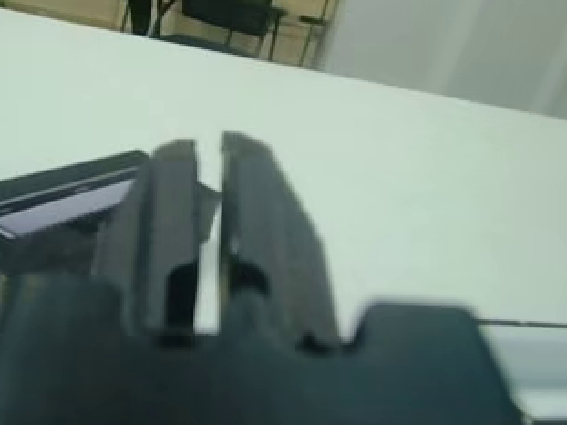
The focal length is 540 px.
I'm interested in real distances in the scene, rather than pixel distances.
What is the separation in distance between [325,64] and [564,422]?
3053mm

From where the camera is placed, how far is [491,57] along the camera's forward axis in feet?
10.376

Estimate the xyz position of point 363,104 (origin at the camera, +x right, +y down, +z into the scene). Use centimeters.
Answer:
(8.6, -11.7, 59.6)

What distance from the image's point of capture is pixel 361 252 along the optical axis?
0.961 feet

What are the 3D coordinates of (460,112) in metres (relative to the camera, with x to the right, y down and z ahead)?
(0.215, -0.124, 0.691)

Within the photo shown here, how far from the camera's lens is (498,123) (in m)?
0.688

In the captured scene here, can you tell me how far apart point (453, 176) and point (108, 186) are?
318 millimetres

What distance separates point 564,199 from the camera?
0.478 m

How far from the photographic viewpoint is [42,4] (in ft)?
8.524

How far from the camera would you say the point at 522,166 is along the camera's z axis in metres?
0.536

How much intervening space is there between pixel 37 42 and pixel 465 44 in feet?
9.877

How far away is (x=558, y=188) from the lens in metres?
0.505

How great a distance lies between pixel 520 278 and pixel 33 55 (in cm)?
40.4

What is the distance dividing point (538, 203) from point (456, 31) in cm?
291.3

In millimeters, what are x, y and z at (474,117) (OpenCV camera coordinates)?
(231, -117, 690)

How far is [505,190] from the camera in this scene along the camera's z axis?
0.459 m

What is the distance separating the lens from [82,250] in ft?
0.568
